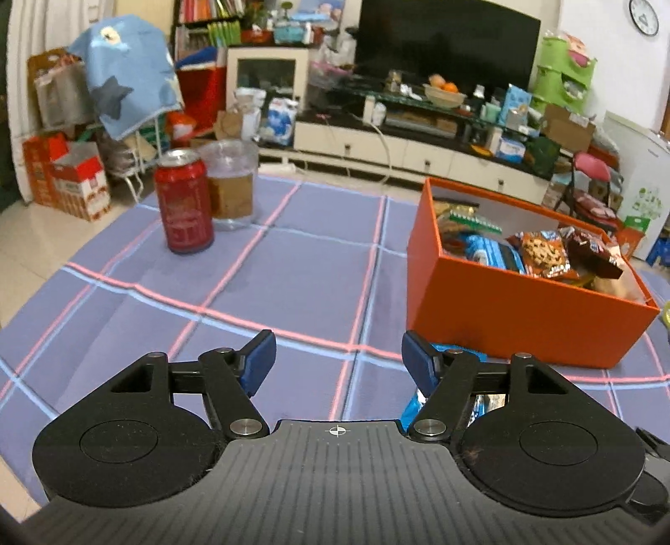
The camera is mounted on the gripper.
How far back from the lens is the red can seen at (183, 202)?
approx. 30.7 cm
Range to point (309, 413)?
approx. 21.6 cm
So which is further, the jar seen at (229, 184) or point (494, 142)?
point (494, 142)
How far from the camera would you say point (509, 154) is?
approx. 136.6 cm
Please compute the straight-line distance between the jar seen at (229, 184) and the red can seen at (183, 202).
approx. 7.0 cm
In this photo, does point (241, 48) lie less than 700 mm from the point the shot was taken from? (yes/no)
no
